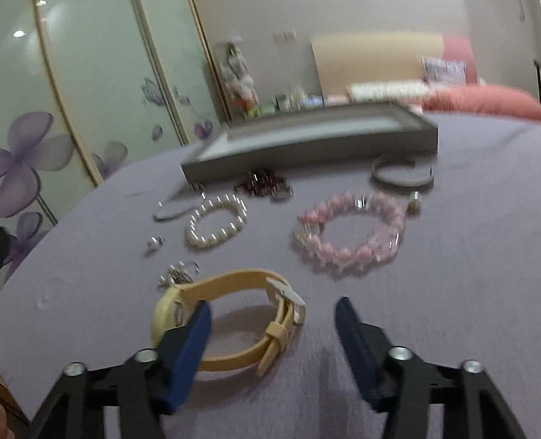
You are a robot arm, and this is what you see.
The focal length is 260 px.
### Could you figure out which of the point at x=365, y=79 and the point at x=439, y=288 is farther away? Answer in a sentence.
As for the point at x=365, y=79 and the point at x=439, y=288, the farther away is the point at x=365, y=79.

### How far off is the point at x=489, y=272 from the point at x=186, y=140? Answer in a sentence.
The distance separating the point at x=186, y=140 and the point at x=489, y=272 is roughly 173.2 cm.

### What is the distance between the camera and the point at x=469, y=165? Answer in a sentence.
The camera sees the point at x=469, y=165 at a depth of 21.6 cm.

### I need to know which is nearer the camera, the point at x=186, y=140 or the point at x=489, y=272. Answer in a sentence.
For the point at x=186, y=140 versus the point at x=489, y=272, closer to the camera is the point at x=489, y=272.

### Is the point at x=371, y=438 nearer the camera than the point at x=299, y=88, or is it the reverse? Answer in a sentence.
In this photo, of the point at x=371, y=438 and the point at x=299, y=88, the one closer to the camera is the point at x=371, y=438.

